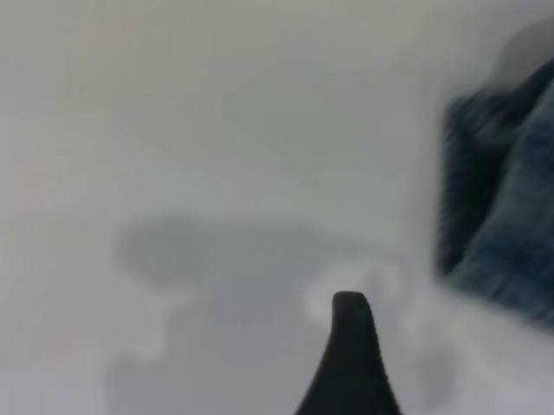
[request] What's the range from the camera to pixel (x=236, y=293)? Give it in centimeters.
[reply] about 25.9 centimeters
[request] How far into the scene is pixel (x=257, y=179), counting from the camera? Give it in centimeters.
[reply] about 26.9 centimeters
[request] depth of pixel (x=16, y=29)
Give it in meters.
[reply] about 0.265 meters
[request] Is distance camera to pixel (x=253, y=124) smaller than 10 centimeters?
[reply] nope
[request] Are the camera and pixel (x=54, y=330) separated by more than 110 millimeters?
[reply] yep
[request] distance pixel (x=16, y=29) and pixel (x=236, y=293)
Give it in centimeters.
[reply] about 17.1 centimeters
